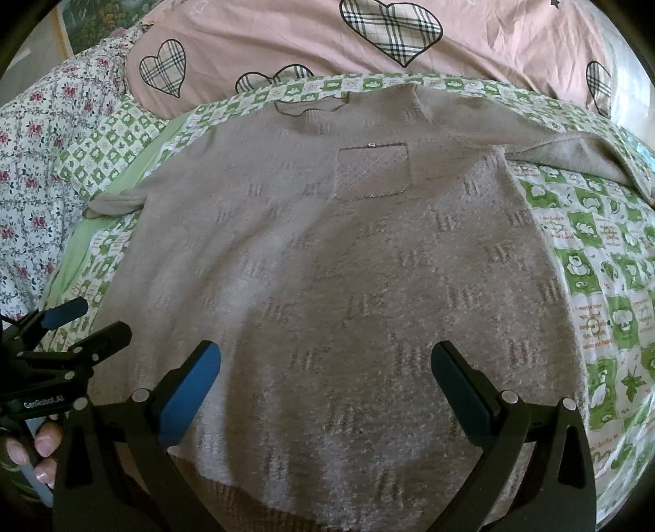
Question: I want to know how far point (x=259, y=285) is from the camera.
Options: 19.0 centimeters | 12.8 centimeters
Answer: 19.0 centimeters

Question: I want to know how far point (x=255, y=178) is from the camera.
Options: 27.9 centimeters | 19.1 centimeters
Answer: 27.9 centimeters

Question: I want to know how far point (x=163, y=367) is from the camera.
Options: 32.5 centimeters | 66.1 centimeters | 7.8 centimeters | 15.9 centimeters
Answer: 15.9 centimeters

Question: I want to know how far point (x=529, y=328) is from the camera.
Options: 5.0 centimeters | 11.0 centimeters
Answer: 11.0 centimeters

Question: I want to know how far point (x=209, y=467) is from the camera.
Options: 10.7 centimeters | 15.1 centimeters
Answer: 10.7 centimeters

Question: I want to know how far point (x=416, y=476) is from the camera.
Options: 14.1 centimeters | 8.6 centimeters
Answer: 8.6 centimeters

